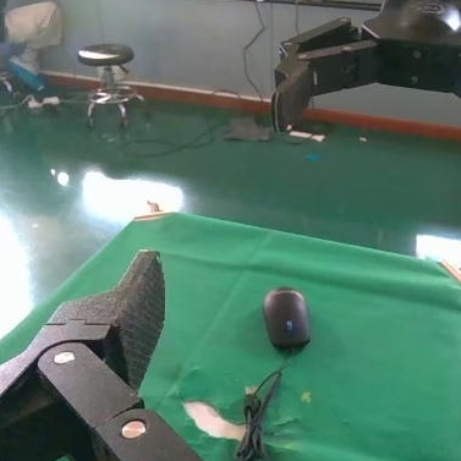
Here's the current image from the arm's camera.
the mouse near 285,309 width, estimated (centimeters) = 5.4
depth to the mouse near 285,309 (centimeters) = 66.9
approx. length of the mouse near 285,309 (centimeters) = 7.7
